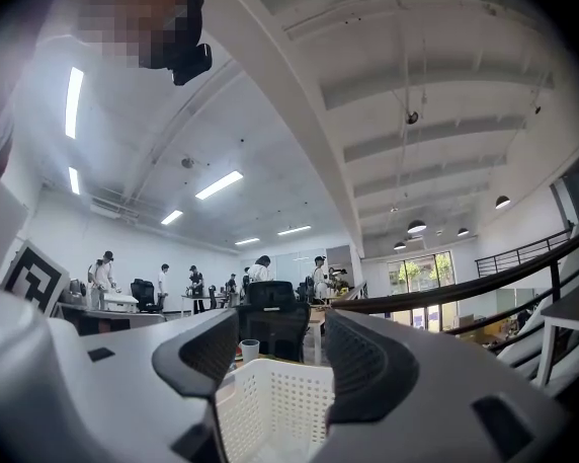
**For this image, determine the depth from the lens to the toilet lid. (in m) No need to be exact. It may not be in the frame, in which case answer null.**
null

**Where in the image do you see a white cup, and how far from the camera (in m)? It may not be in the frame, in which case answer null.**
(249, 350), 0.5 metres

